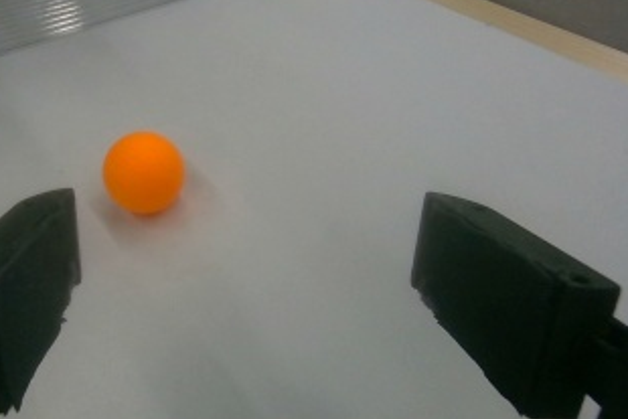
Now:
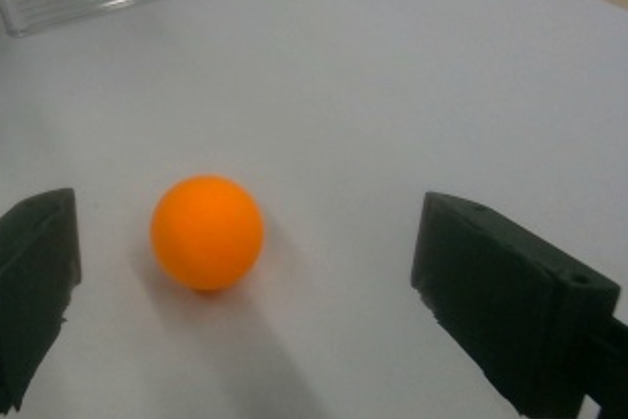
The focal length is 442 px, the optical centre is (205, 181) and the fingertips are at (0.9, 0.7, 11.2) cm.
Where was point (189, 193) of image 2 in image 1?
[130, 143]
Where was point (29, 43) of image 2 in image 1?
out of view
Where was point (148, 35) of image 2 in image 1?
[96, 51]
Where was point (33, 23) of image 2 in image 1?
out of view
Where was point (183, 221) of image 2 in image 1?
[125, 162]
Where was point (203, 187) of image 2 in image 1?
[141, 139]
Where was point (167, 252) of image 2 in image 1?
[113, 185]
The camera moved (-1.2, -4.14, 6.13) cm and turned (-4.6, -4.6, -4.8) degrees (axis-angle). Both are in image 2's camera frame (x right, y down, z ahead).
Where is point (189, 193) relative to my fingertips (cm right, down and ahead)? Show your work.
In image 1: (130, 143)
Lens distortion: small
Without the rotation = (130, 143) rotated by (4.6, 4.6, 4.8) degrees = (170, 103)
Shift in y = 103 - 193 = -90 px
Pixels from centre = 103 - 181 = -78 px
Depth = (focal length · move down - pixels from centre · move ahead) / shift = (442 · (-4.14) - (-78) · 6.13) / (-90) = (-1829.88 - (-478.14)) / (-90) = -1351.74 / (-90) = 15.0 cm
Right of the camera = (x - centre x) · depth / focal length = (189 - 205) · 15.0 / 442 = -0.5 cm
Down from the camera = (y - centre y) · depth / focal length = (193 - 181) · 15.0 / 442 = 0.4 cm
Offset = (right, down, depth) - fingertips = (-0.5, 0.4, 15.0) - (0.9, 0.7, 11.2) = (-1.4, -0.3, 3.8) cm
Is that point where the fingertips would close? no
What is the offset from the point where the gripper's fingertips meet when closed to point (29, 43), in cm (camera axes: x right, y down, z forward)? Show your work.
In image 1: out of view, so can't triangulate
Depth by eye ≈ 26.6 cm
Right of the camera = (x - centre x) · depth / focal length = (29 - 205) · 26.6 / 442 = -10.6 cm
Down from the camera = (y - centre y) · depth / focal length = (43 - 181) · 26.6 / 442 = -8.3 cm
Offset = (right, down, depth) - fingertips = (-10.6, -8.3, 26.6) - (0.9, 0.7, 11.2) = (-11.5, -9.0, 15.4) cm
Is that point where the fingertips would close? no
